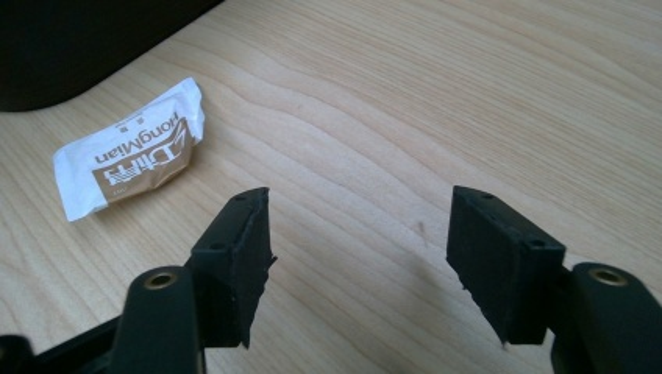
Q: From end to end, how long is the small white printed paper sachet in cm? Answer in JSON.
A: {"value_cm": 6.3}
